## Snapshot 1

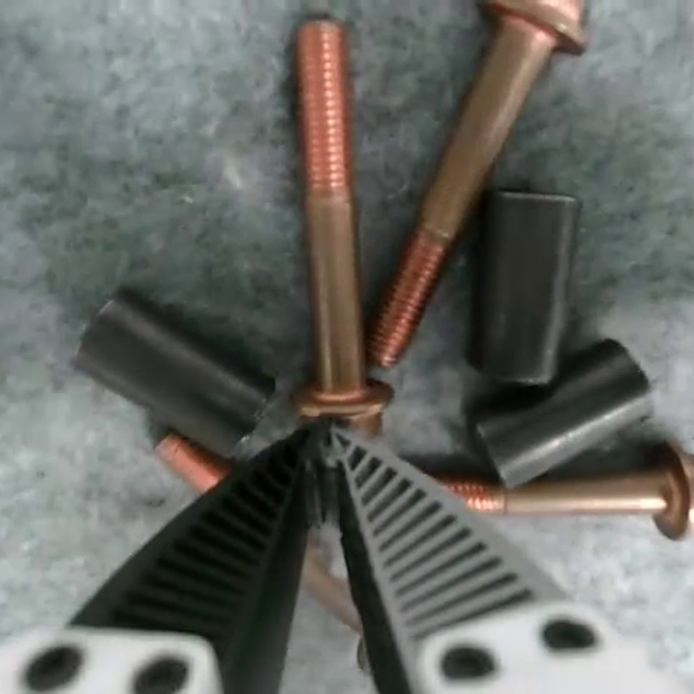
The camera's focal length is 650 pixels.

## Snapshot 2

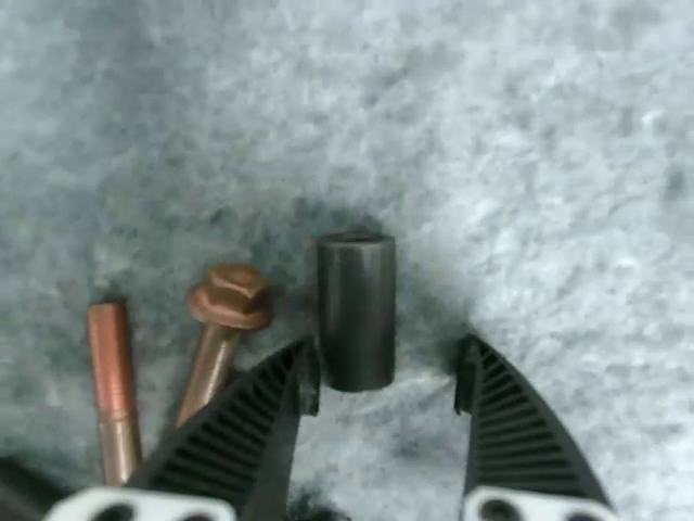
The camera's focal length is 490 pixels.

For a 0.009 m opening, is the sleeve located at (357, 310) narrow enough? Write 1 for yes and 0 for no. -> 0
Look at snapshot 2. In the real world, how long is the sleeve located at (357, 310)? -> Maybe 0.040 m.
